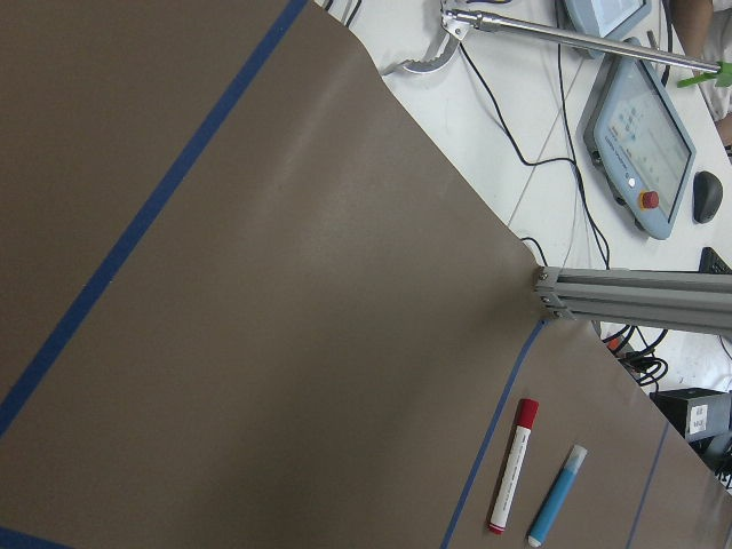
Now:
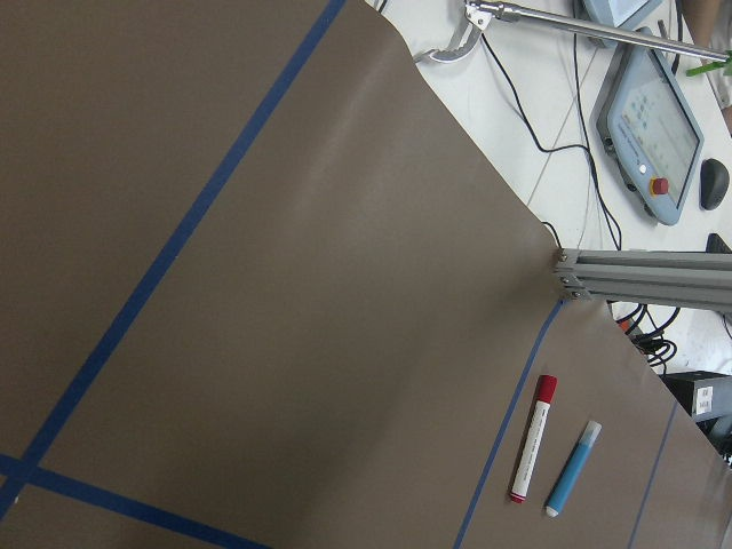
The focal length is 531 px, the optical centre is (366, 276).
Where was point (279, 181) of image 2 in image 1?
[228, 199]
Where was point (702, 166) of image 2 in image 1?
[695, 179]
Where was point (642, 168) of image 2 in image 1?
[631, 182]
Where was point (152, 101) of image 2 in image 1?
[83, 115]
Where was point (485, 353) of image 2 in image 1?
[460, 378]
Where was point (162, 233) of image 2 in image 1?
[94, 257]
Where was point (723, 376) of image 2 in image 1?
[719, 394]
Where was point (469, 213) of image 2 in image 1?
[441, 231]
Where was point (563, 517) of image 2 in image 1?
[546, 546]
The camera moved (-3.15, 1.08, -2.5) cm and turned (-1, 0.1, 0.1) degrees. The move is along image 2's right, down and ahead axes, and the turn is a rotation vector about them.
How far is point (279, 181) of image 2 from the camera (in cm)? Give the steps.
In image 1: (228, 199)
Lens distortion: small
With the camera's turn undone = (228, 199) rotated by (1, -0.1, -0.1) degrees = (226, 190)
Disparity in x = 226 - 279 = -53 px
Pixels from centre = 226 - 366 = -140 px
Depth = (focal length * move right - pixels from centre * move ahead) / disparity = (531 * (-3.15) - (-140) * (-2.5)) / (-53) = (-1672.65 - 350) / (-53) = -2022.65 / (-53) = 38.2 cm
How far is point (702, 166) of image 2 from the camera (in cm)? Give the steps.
In image 1: (695, 179)
Lens distortion: small
With the camera's turn undone = (695, 179) rotated by (1, -0.1, -0.1) degrees = (695, 169)
Disparity in x = 695 - 702 = -7 px, too small to triangulate
Depth ≈ 112.0 cm
